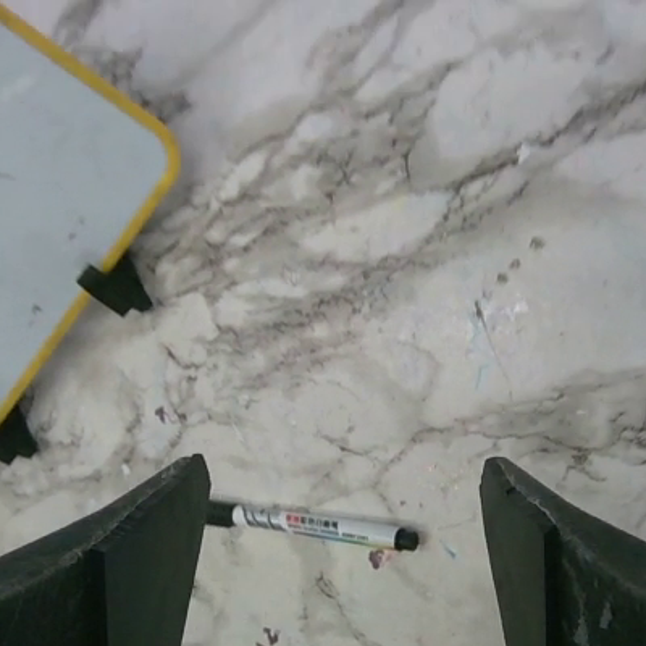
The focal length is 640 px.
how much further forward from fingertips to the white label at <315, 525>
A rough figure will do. 3 inches.
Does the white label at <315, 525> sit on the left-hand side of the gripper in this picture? Yes.
